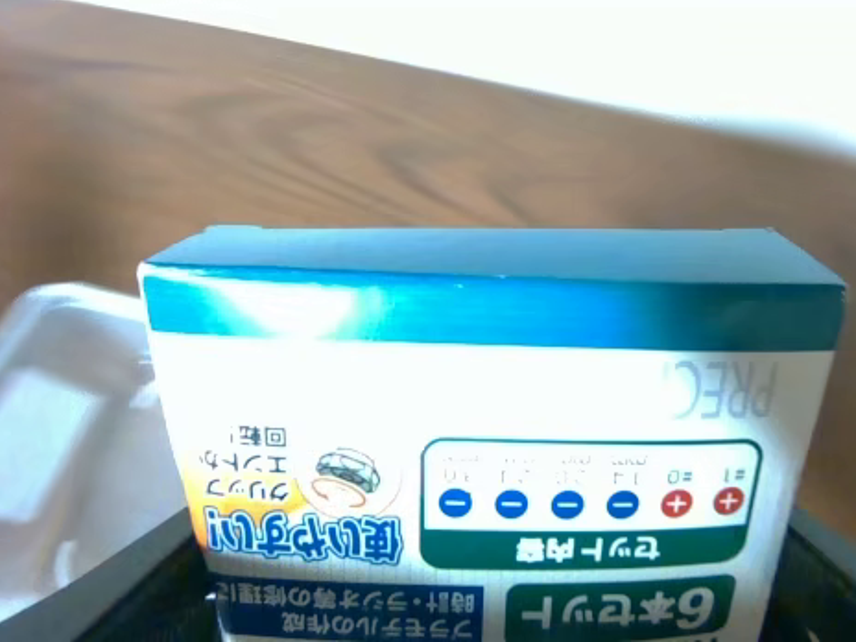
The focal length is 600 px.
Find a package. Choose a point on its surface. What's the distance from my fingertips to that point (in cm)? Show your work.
Where the fingertips would meet: pixel (476, 527), depth ≈ 9.5 cm
Package: pixel (489, 412), depth ≈ 6.2 cm
Ahead = object depth - fingertip depth = 6.2 - 9.5 = -3.3 cm
Right of the fingertips ≈ 0.1 cm
Down from the fingertips ≈ -2.4 cm
Distance = sqrt(ahead^2 + right^2 + down^2) = sqrt((-3.3)^2 + 0.1^2 + (-2.4)^2) = 4.1 cm
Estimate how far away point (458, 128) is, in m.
0.48
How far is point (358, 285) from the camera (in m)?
0.06
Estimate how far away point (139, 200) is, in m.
0.50
